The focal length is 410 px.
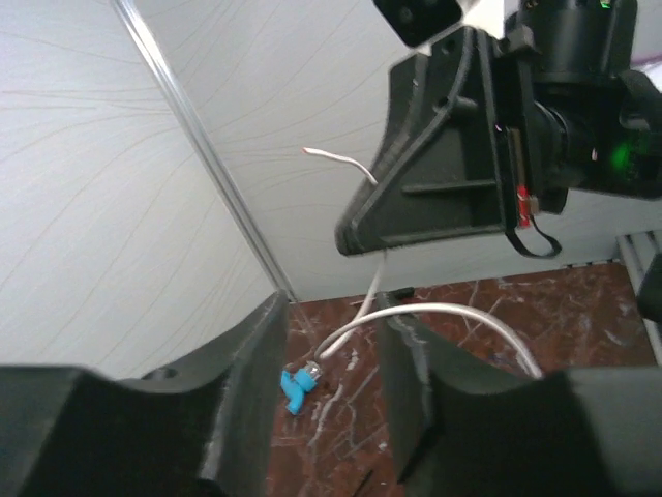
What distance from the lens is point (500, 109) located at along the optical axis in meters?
0.202

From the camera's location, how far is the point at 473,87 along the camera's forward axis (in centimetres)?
19.5

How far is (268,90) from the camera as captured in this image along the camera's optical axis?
2.547 ft

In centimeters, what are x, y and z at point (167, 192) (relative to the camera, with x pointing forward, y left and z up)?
(80.5, 33.0, 11.5)

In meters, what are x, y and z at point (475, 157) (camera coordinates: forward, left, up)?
(0.196, -0.070, 0.045)

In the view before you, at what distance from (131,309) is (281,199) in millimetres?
381

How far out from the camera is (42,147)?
62.2 cm

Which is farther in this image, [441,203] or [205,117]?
[205,117]

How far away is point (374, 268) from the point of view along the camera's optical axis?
0.914 m

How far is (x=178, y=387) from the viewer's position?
0.210 ft

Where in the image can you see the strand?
[455, 311]

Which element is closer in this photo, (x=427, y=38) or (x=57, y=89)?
(x=427, y=38)

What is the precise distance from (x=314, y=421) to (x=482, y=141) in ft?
1.756

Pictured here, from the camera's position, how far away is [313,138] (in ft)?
2.609

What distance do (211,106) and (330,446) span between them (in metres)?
0.688

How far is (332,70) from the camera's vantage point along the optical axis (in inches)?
27.92

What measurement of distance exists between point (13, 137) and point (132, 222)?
21.2cm

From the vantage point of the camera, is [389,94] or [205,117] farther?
[205,117]
